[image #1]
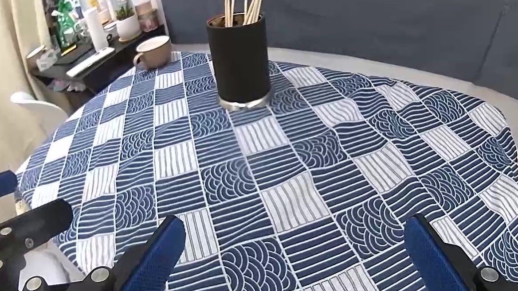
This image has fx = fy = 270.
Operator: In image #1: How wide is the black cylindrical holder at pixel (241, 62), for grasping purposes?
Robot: 10.1 cm
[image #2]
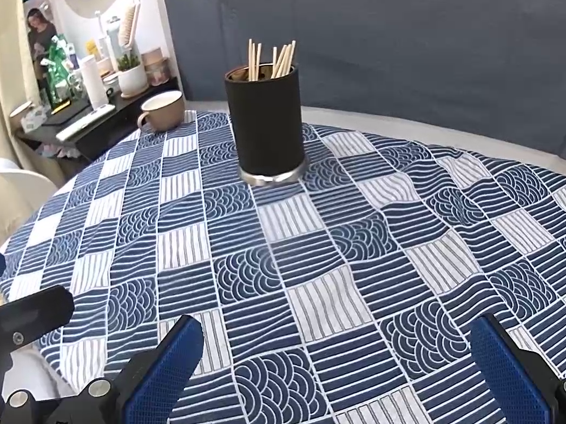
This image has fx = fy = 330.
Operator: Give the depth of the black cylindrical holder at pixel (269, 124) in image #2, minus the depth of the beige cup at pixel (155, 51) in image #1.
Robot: -20.3 cm
